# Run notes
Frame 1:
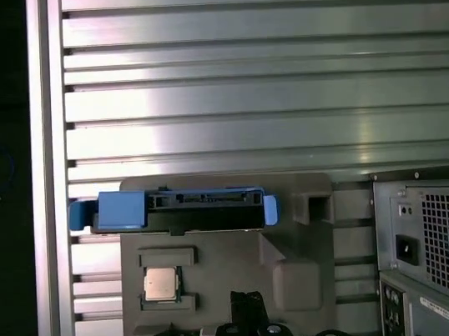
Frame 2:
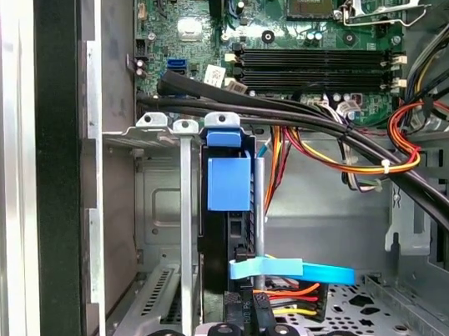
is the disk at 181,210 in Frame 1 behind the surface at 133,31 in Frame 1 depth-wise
Nope.

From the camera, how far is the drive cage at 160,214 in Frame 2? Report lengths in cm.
About 31.6 centimeters.

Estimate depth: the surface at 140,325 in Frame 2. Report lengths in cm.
About 19.4 centimeters.

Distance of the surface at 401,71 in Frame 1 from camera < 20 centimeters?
Nope.

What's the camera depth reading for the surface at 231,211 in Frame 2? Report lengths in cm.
About 16.6 centimeters.

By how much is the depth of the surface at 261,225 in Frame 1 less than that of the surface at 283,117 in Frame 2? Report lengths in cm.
4.7 centimeters.

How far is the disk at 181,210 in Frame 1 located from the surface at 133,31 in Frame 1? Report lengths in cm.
About 24.7 centimeters.

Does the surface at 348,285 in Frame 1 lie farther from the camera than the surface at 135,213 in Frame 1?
Yep.

